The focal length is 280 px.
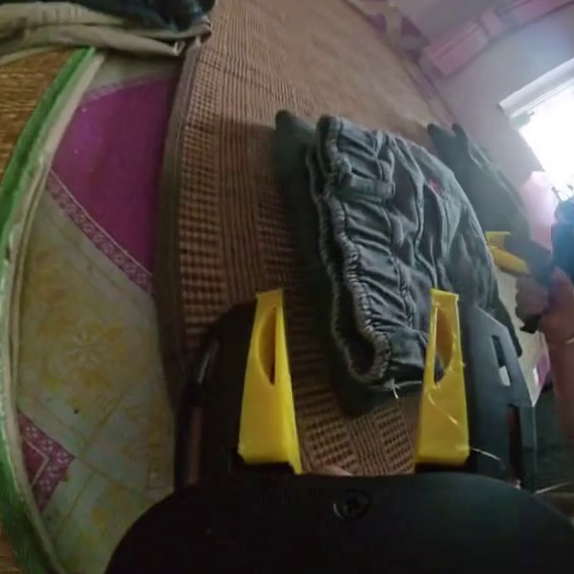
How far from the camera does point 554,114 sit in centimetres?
103.8

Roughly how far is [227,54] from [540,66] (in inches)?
77.91

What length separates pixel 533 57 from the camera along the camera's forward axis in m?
0.946

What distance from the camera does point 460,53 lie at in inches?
49.47

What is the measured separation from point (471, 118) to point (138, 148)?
6.372 feet

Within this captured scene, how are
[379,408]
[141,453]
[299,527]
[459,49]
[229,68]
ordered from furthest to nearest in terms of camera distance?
1. [459,49]
2. [229,68]
3. [379,408]
4. [141,453]
5. [299,527]

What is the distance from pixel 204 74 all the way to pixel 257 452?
0.319 m

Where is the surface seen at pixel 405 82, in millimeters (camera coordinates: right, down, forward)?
(415, -818, 887)

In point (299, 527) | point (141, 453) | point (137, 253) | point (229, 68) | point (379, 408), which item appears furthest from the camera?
point (229, 68)

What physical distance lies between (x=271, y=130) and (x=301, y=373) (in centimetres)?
23.5

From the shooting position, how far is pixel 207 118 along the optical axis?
0.751ft

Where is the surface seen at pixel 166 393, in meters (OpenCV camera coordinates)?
(-0.071, 0.059, 0.154)

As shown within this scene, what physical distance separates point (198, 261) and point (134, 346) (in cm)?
6.6

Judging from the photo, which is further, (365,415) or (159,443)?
(365,415)

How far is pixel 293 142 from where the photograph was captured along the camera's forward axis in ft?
0.795

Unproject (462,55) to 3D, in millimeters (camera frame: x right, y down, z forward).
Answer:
(1044, -1565, 1264)

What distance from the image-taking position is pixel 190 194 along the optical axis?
0.653ft

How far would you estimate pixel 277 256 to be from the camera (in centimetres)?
22.3

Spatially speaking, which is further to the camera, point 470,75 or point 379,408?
point 470,75

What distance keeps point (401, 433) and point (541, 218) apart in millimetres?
1213

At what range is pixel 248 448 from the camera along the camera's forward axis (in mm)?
67

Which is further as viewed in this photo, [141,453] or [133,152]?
[133,152]

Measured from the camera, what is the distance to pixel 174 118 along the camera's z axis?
20.8 cm
